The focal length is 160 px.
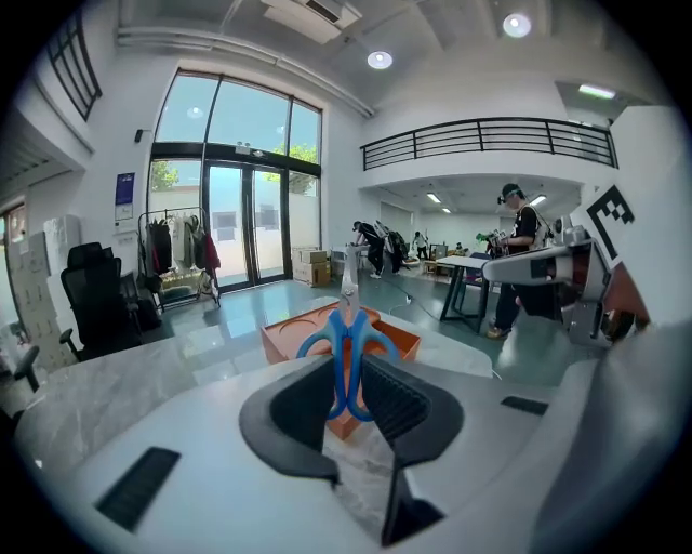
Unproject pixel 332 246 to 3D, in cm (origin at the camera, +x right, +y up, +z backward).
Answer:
(-31.6, 69.3, -367.9)

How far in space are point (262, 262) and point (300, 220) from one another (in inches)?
49.88

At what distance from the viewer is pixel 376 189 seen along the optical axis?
485.1cm

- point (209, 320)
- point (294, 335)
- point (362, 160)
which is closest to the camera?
point (294, 335)

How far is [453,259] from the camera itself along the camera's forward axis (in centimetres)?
176.6

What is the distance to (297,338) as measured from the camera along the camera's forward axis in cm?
30.3

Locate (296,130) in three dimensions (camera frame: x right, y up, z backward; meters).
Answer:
(-1.121, 3.314, -2.889)

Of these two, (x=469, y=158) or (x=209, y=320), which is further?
(x=469, y=158)

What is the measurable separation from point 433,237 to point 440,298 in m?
5.100

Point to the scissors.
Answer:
(349, 348)

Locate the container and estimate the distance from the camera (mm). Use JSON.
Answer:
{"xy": [406, 344], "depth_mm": 339}

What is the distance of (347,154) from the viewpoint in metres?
3.719

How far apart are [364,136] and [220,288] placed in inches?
206.32

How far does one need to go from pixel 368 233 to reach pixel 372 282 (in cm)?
107.9

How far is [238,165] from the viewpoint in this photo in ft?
7.478

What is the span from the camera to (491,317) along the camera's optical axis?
172.8cm

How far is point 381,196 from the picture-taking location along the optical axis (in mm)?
5070

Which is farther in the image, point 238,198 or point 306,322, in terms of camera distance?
point 238,198

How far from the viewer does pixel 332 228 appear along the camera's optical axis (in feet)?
12.570
